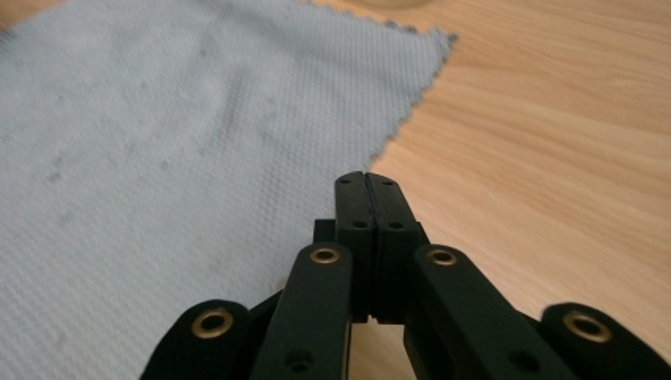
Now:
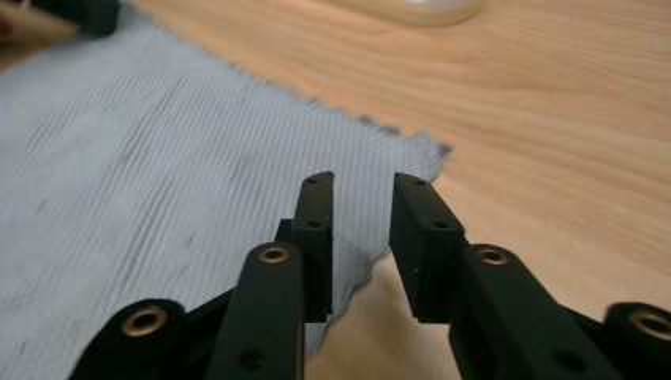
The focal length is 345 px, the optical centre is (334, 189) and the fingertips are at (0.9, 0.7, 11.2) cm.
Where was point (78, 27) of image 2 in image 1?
out of view
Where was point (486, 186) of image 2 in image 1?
[420, 146]
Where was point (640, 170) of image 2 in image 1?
[552, 136]
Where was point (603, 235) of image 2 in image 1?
[514, 188]
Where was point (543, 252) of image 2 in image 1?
[461, 201]
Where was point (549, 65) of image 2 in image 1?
[491, 47]
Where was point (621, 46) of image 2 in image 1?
[556, 33]
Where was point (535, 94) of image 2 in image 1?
[475, 71]
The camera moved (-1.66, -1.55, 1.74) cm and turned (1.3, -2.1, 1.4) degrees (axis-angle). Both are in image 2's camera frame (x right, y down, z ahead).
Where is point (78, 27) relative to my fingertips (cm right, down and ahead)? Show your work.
Match in image 1: out of view, so can't triangulate
Estimated depth ≈ 20.9 cm
Right of the camera ≈ -15.7 cm
Down from the camera ≈ -9.9 cm
From the fingertips = (right, down, depth) - fingertips = (-15.7, -9.9, 20.9) - (0.9, 0.7, 11.2) = (-16.6, -10.6, 9.7) cm
Between the fingers? no
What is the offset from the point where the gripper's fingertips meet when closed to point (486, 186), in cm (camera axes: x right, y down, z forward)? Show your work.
Match in image 1: (420, 146)
Lens distortion: small
Corrected for the turn = (420, 146) rotated by (-1.3, 2.1, -1.4) degrees = (432, 151)
Disparity in x = 432 - 486 = -54 px
Pixels from centre = 432 - 334 = 98 px
Depth = (focal length · move right - pixels from centre · move ahead) / disparity = (345 · (-1.66) - 98 · 1.74) / (-54) = (-572.7 - 170.52) / (-54) = -743.22 / (-54) = 13.8 cm
Right of the camera = (x - centre x) · depth / focal length = (486 - 334) · 13.8 / 345 = 6.1 cm
Down from the camera = (y - centre y) · depth / focal length = (186 - 189) · 13.8 / 345 = -0.1 cm
From the fingertips = (right, down, depth) - fingertips = (6.1, -0.1, 13.8) - (0.9, 0.7, 11.2) = (5.2, -0.8, 2.6) cm
Between the fingers? no
